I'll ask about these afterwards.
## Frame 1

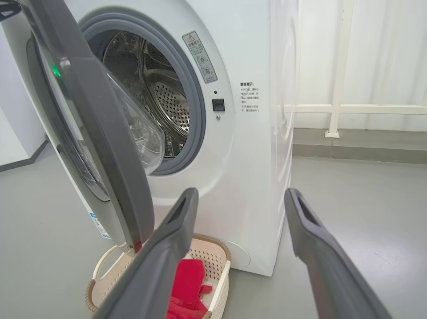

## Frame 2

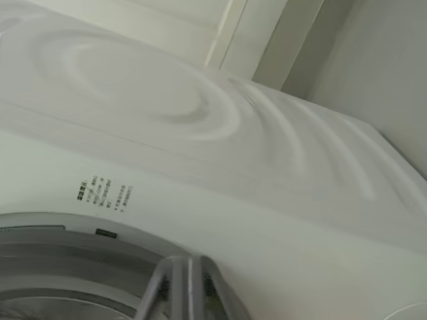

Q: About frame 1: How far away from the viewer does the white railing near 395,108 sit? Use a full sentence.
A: The camera is separated from the white railing near 395,108 by 936 millimetres.
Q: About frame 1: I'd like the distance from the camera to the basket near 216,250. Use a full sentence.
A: From the look of it, the basket near 216,250 is 516 millimetres from the camera.
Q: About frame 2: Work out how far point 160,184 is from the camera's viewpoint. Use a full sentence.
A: Measured from the camera, point 160,184 is 429 millimetres away.
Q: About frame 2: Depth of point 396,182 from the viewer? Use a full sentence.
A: Along the camera's viewing axis, point 396,182 is 636 millimetres out.
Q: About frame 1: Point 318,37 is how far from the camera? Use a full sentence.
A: Seen from the camera, point 318,37 lies at a depth of 949 millimetres.
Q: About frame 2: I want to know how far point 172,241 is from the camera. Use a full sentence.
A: The distance between the lens and point 172,241 is 457 millimetres.
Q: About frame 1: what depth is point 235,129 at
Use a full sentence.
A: The distance from the camera to point 235,129 comes out to 381 millimetres.
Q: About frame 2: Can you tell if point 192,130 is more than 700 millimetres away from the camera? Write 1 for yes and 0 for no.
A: 0
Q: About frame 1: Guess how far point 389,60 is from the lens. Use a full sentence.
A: Point 389,60 appears at a camera distance of 888 millimetres.
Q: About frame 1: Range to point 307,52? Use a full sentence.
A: From where the picture was taken, point 307,52 is about 998 millimetres away.
